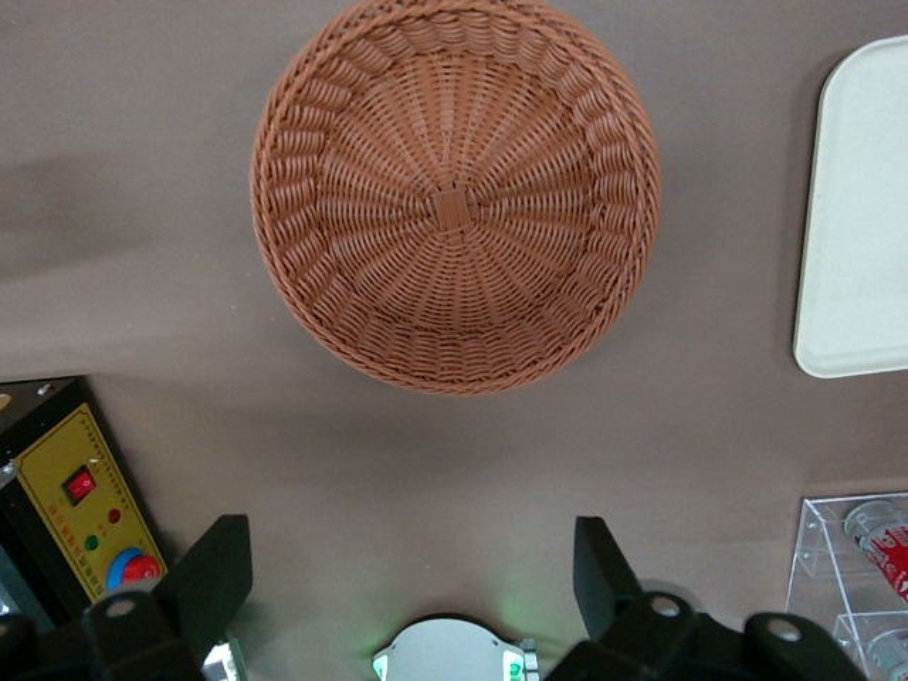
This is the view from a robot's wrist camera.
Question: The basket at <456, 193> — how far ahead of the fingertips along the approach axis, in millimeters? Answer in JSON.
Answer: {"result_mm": 287}

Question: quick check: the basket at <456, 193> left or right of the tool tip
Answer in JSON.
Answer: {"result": "right"}

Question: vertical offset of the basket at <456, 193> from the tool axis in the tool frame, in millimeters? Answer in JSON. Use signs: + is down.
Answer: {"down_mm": -126}

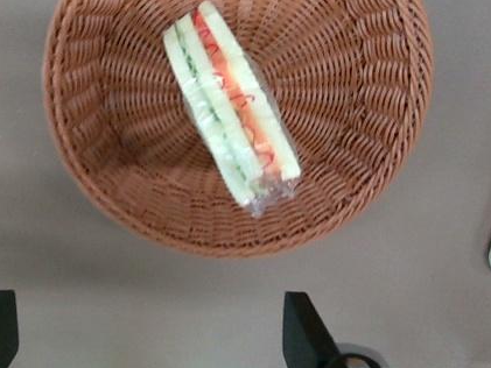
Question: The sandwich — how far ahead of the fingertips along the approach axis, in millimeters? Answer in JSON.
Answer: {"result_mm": 155}

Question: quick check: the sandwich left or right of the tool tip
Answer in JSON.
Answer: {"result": "right"}

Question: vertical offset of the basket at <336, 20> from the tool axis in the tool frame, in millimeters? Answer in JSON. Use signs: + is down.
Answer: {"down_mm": -123}

